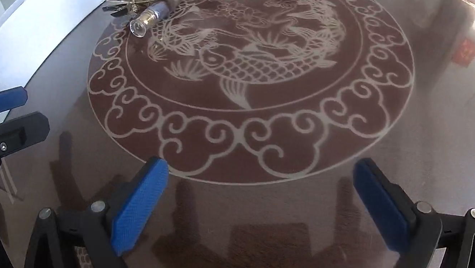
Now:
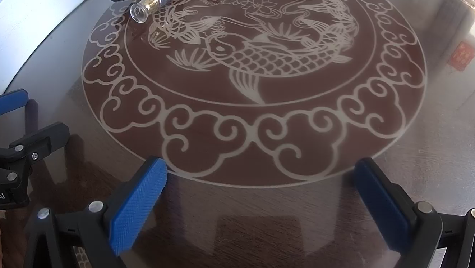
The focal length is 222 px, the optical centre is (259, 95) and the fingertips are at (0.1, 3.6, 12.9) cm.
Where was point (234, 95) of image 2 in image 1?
[223, 101]
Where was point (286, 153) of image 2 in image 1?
[270, 153]
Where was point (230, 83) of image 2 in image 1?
[220, 90]
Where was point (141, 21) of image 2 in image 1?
[140, 35]
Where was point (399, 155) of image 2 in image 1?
[381, 154]
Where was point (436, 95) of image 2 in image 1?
[425, 94]
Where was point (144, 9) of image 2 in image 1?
[142, 25]
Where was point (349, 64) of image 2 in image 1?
[333, 68]
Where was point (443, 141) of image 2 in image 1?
[430, 140]
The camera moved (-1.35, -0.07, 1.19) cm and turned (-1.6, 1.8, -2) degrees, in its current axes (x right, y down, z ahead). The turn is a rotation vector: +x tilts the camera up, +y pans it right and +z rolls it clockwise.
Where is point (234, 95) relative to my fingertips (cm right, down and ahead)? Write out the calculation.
Same point in image 1: (223, 101)
Lens distortion: small
Corrected for the turn = (223, 101) rotated by (1.6, -1.8, 2) degrees = (216, 93)
Disparity in x = 216 - 234 = -18 px
Pixels from centre = 216 - 259 = -43 px
Depth = (focal length · move right - pixels from centre · move ahead) / disparity = (222 · (-1.35) - (-43) · 1.19) / (-18) = (-299.7 - (-51.17)) / (-18) = -248.53 / (-18) = 13.8 cm
Right of the camera = (x - centre x) · depth / focal length = (234 - 259) · 13.8 / 222 = -1.6 cm
Down from the camera = (y - centre y) · depth / focal length = (95 - 95) · 13.8 / 222 = 0.0 cm
Offset = (right, down, depth) - fingertips = (-1.6, 0.0, 13.8) - (0.1, 3.6, 12.9) = (-1.7, -3.6, 0.9) cm
Would the fingertips close on that exact spot? no
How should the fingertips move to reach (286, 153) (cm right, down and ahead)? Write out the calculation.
Same point in image 1: (270, 153)
Lens distortion: small
Corrected for the turn = (270, 153) rotated by (1.6, -1.8, 2) degrees = (261, 147)
Disparity in x = 261 - 286 = -25 px
Pixels from centre = 261 - 259 = 2 px
Depth = (focal length · move right - pixels from centre · move ahead) / disparity = (222 · (-1.35) - 2 · 1.19) / (-25) = (-299.7 - 2.38) / (-25) = -302.08 / (-25) = 12.1 cm
Right of the camera = (x - centre x) · depth / focal length = (286 - 259) · 12.1 / 222 = 1.5 cm
Down from the camera = (y - centre y) · depth / focal length = (153 - 95) · 12.1 / 222 = 3.2 cm
Offset = (right, down, depth) - fingertips = (1.5, 3.2, 12.1) - (0.1, 3.6, 12.9) = (1.4, -0.4, -0.8) cm
Would the fingertips close on that exact spot? yes
